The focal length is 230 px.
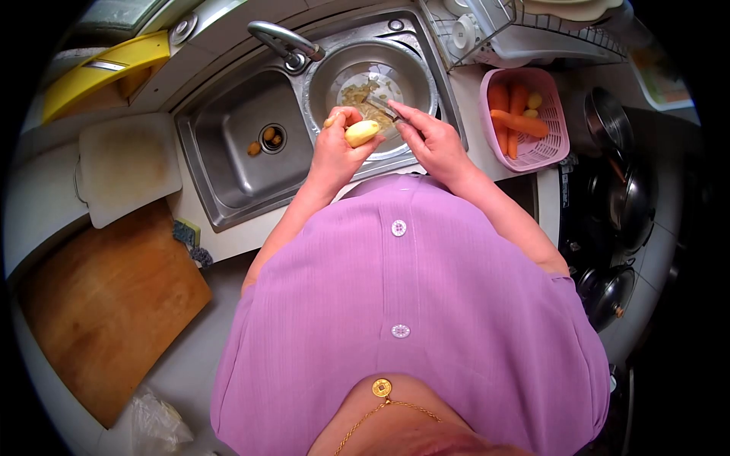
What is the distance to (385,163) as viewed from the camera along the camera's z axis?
552mm

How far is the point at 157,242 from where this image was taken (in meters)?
0.533

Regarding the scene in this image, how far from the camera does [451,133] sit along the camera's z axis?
264 millimetres

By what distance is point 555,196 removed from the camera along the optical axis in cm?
52.1

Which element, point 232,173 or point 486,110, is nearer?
point 486,110

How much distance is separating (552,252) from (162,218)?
99.2cm

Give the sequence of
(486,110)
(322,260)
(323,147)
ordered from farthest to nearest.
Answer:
(486,110) > (323,147) > (322,260)

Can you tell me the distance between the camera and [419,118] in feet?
0.858

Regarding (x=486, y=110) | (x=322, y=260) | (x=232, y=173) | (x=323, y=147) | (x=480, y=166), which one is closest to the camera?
(x=322, y=260)

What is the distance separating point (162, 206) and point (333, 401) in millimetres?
809

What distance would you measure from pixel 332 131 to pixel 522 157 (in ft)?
1.587

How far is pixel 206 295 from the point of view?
722 mm

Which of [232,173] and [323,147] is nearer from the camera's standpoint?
[323,147]

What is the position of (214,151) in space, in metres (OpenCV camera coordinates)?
(-0.484, -0.297, 0.615)

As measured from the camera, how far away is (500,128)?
16.50 inches

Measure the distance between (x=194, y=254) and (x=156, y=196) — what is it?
23.3cm

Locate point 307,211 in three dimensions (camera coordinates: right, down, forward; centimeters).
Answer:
(-7.4, -4.2, 31.4)

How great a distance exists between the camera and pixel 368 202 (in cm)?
22.7

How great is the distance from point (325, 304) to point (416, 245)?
96mm

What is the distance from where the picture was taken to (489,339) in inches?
5.83

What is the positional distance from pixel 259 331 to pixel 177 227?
672 millimetres

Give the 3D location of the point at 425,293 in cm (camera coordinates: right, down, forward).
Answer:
(5.4, 4.4, 18.7)
